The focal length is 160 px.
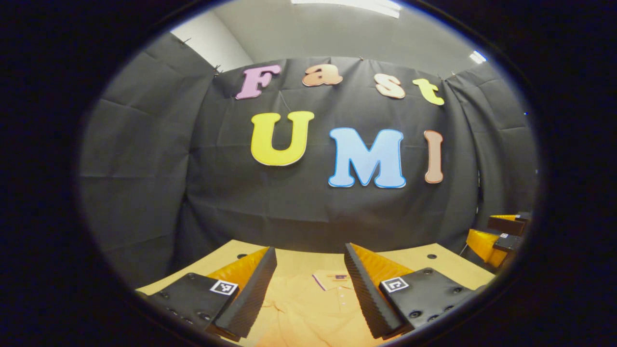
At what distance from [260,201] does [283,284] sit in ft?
1.526

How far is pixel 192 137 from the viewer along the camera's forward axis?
868mm

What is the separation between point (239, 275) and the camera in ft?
0.260

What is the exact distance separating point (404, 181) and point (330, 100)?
611mm

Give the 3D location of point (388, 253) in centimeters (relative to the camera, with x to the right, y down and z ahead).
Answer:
(37.4, 40.6, 57.4)

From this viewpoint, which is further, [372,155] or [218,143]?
[218,143]

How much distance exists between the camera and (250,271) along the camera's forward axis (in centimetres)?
8.8

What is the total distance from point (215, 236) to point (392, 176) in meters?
1.066

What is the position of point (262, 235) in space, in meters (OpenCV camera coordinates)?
(-0.236, 0.343, 0.718)

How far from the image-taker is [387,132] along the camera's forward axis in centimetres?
67.3

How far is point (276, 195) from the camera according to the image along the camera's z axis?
730mm

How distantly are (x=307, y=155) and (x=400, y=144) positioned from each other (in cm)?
47.8

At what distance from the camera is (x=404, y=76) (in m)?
0.667

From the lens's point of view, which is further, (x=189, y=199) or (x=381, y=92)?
(x=189, y=199)

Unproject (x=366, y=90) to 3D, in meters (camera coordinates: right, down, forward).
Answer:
(0.334, -0.572, 0.715)

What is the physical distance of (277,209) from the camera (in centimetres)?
72.2

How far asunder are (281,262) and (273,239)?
0.625 feet

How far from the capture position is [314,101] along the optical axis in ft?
2.472

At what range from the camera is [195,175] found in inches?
32.15

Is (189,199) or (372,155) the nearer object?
(372,155)

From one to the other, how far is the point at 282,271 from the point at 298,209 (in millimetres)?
333
